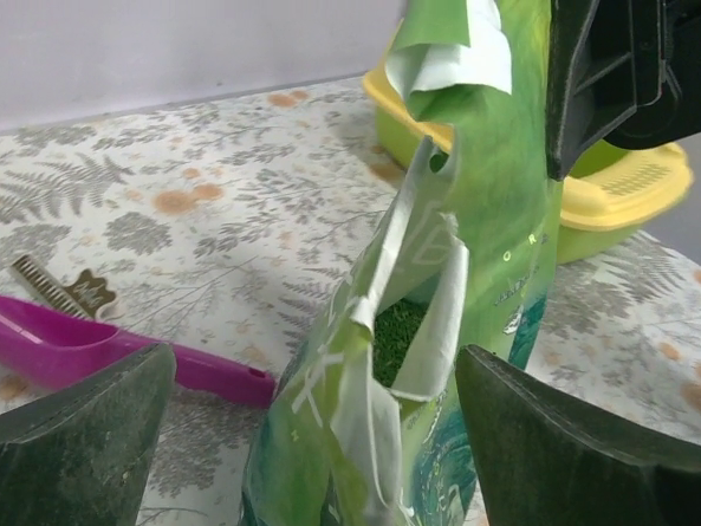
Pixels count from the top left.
gripper advance to level with the purple scoop at column 5, row 325: 10.6 centimetres
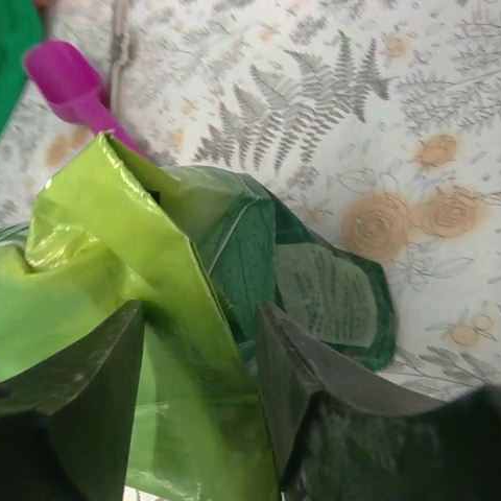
gripper advance to level with the purple scoop at column 66, row 78: 35.0 centimetres
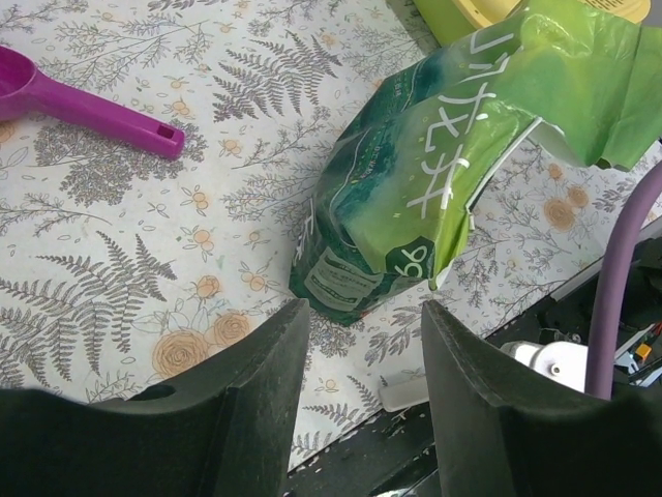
gripper advance to level with the green bag at column 569, row 77: 16.9 centimetres
